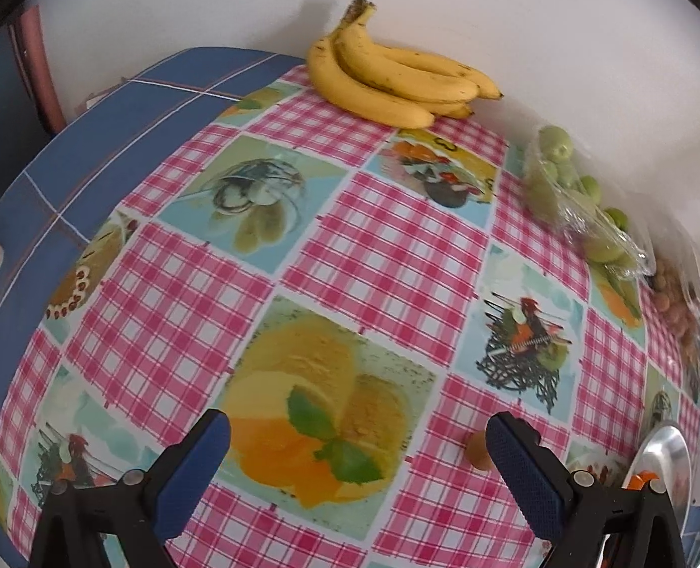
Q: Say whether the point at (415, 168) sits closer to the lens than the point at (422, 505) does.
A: no
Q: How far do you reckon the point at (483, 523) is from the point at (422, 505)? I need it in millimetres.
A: approximately 50 mm
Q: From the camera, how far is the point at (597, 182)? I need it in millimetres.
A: approximately 279 mm
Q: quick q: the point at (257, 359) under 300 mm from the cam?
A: yes
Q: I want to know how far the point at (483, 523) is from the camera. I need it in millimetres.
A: approximately 141 mm
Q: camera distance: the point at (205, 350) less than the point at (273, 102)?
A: yes
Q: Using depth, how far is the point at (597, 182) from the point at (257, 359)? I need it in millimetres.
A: approximately 420 mm
